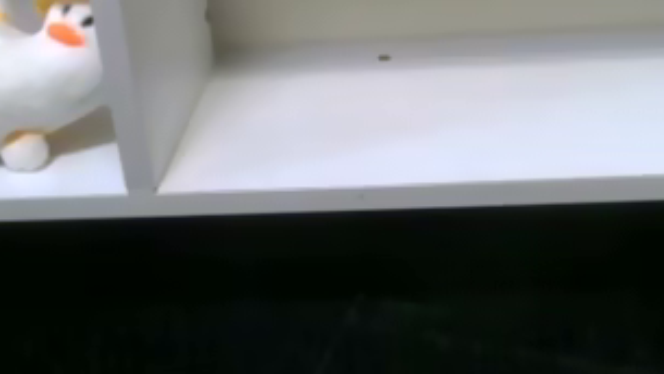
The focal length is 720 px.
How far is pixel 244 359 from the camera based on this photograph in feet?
1.140

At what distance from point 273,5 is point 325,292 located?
7.90 inches

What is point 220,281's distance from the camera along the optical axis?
0.398m

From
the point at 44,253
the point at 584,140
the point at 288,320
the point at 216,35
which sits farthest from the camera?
the point at 216,35

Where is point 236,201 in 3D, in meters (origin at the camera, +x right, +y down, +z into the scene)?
(-0.043, 0.006, 0.316)

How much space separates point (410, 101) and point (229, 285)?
143 millimetres

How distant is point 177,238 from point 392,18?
204mm

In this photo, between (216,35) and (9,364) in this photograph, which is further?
(216,35)

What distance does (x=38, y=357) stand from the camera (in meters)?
0.353

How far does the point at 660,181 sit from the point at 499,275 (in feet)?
0.346

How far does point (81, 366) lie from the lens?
0.348 m

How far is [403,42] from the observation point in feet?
1.565

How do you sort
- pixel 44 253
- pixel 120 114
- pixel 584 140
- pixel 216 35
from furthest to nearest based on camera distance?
1. pixel 216 35
2. pixel 44 253
3. pixel 584 140
4. pixel 120 114

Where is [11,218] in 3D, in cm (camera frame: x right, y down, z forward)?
(-14.8, 1.5, 32.2)

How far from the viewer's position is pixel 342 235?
1.399 ft

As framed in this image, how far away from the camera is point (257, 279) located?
1.308 feet

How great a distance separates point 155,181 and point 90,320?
0.108 m

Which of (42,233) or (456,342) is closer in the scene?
(456,342)

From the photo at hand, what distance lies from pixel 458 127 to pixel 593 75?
0.109 meters

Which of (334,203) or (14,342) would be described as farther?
(14,342)

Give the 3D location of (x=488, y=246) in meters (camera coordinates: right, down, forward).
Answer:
(0.088, 0.034, 0.412)

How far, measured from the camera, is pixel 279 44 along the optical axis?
485mm

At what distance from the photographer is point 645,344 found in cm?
34.7
